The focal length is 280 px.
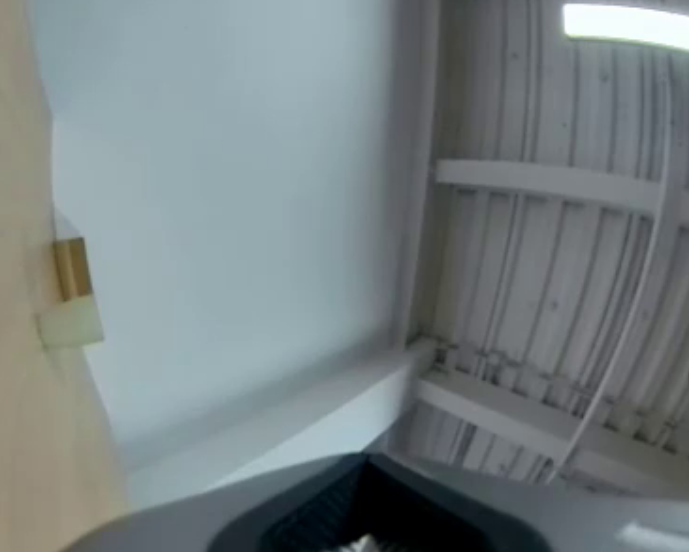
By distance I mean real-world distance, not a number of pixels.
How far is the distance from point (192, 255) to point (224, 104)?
0.53m

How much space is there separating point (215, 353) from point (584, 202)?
80.25 inches

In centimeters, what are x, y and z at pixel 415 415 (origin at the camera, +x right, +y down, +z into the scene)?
(63.8, 125.2, 230.3)

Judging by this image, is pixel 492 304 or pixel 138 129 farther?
pixel 492 304

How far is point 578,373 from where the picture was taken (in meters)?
1.39

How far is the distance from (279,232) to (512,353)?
5.464ft

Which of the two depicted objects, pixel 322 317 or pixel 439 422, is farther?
pixel 439 422

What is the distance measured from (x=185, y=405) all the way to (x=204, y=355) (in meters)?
0.23

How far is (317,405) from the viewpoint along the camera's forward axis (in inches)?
50.85

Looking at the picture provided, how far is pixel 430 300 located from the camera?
6.626 ft

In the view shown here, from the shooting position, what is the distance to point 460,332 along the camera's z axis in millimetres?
1948

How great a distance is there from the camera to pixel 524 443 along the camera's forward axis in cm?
137.0

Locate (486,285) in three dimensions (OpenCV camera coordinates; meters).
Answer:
(0.960, 0.048, 1.788)

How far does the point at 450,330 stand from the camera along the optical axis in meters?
2.00

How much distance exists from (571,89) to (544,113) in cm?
22.7

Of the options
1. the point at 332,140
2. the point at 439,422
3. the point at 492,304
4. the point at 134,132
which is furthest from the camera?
the point at 439,422

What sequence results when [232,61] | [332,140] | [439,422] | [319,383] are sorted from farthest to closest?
[439,422]
[319,383]
[332,140]
[232,61]

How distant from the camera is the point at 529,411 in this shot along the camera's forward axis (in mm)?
1490

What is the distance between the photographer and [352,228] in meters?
1.45

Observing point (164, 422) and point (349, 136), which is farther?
point (349, 136)

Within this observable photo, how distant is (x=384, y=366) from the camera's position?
1680 mm

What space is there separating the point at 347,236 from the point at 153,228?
874 millimetres

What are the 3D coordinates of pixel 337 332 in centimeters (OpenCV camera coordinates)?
(-3.7, 30.9, 152.4)
